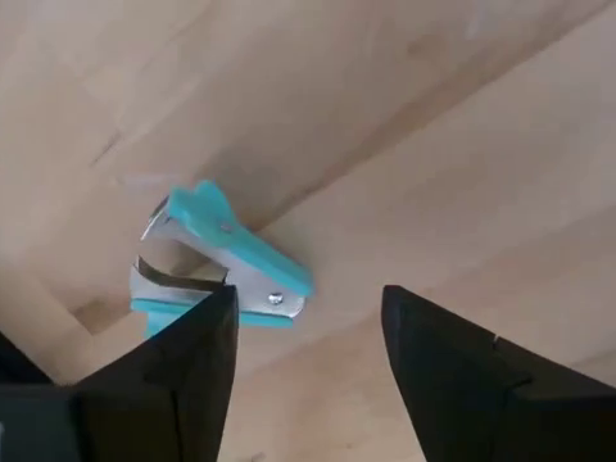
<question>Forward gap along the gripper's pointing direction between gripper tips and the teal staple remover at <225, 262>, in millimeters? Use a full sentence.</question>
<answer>Only counting the approach direction, the teal staple remover at <225, 262> is forward of the fingertip plane by 21 mm.</answer>
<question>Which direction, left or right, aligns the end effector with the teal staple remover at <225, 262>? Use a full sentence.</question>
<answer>To reach the teal staple remover at <225, 262>, the hand has to go left.</answer>
